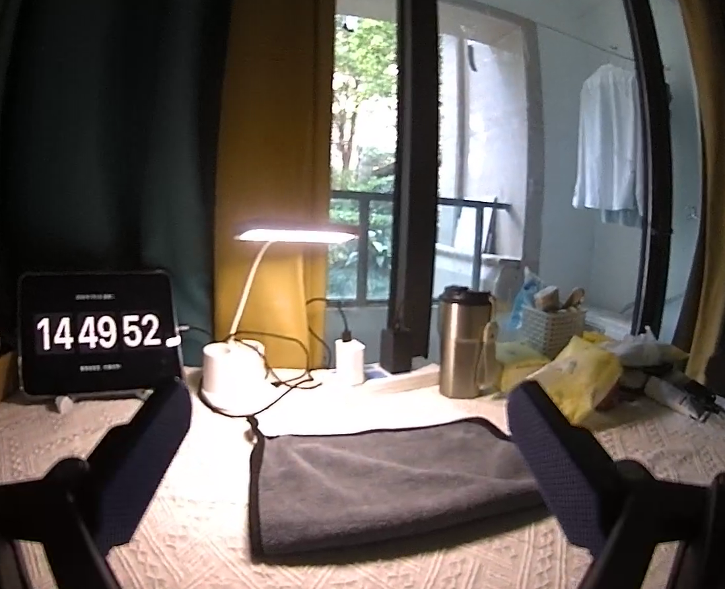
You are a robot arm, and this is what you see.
Say the depth of the spot at <259, 49>. Tell me briefly. Answer: Roughly 49cm from the viewpoint.
What distance is the spot at <650, 83> from the camera at? Tell me briefly. Answer: It's roughly 89cm from the lens.
does the spot at <449, 170> sit closer to the lens than the spot at <34, 88> does Answer: No
How much is the distance from the spot at <259, 49> to the spot at <449, 170>? Tell me briefly. Answer: About 263cm apart.
Looking at this photo, what's the depth of the spot at <17, 103>? Tell me briefly. Answer: Maybe 41cm.
